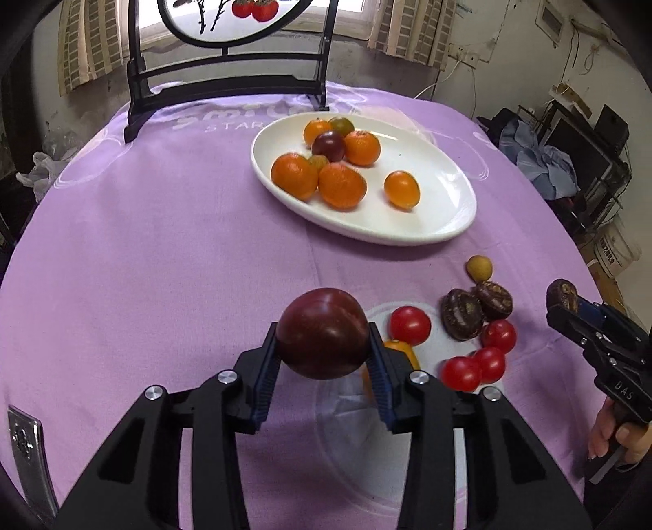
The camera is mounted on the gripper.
Is the spot at (446, 268) or is the spot at (204, 299) the farther one from the camera? -> The spot at (446, 268).
Is the spot at (519, 270) or is the spot at (502, 208) the farther one from the camera? -> The spot at (502, 208).
Is the spot at (115, 201) or is the spot at (406, 451) the farther one from the camera? -> The spot at (115, 201).
Less than 0.085 m between the lens and the spot at (390, 266)? -> No.
